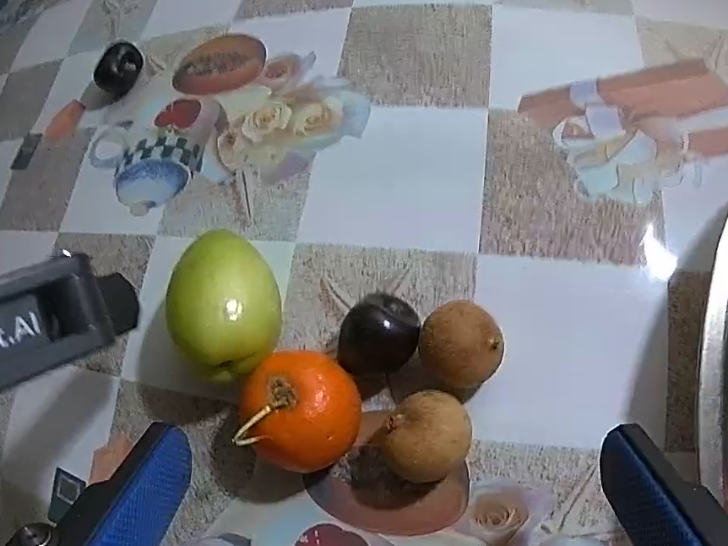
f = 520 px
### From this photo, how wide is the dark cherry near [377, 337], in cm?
2.3 centimetres

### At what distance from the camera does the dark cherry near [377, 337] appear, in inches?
6.0 inches

